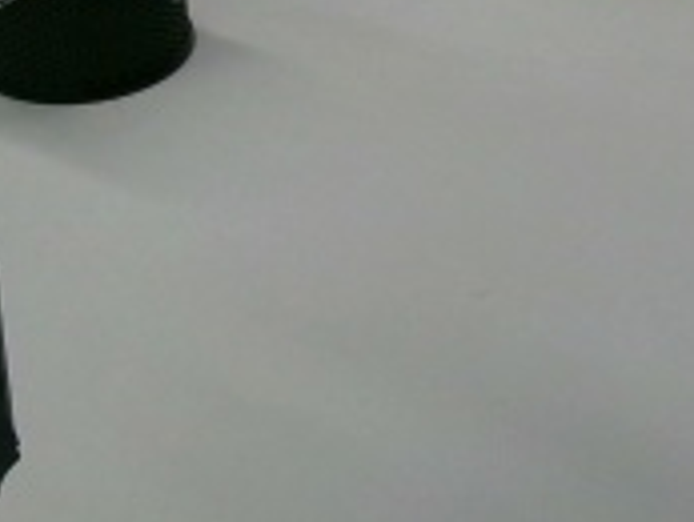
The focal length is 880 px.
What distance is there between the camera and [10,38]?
27.9 centimetres

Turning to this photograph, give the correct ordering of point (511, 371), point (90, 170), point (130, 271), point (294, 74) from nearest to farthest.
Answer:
point (511, 371), point (130, 271), point (90, 170), point (294, 74)

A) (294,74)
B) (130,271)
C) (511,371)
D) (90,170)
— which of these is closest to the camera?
(511,371)

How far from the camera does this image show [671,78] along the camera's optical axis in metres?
0.317

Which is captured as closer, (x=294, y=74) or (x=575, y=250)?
(x=575, y=250)

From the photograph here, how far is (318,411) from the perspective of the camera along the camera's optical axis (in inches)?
7.87

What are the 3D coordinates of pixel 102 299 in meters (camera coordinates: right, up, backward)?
(-0.064, -0.010, -0.225)

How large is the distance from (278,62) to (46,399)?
0.165 m

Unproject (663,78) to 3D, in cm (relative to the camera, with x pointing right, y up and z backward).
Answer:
(11.4, 6.6, -31.7)

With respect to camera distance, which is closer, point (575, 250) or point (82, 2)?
point (575, 250)

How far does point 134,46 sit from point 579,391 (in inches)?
7.24

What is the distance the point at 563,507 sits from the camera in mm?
183

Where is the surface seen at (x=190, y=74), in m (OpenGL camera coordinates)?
(-0.057, 0.067, -0.311)

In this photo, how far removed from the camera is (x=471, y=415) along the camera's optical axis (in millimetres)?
201

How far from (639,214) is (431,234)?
0.062m

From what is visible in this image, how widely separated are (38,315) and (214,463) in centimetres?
6.7

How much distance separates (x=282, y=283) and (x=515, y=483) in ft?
0.262

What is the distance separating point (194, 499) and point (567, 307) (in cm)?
10.6

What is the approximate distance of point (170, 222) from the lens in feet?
0.816

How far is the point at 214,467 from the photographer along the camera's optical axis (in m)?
0.188

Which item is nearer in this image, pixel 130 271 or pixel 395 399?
pixel 395 399

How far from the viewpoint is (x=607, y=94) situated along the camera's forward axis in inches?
12.07

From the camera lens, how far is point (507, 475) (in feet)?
0.619
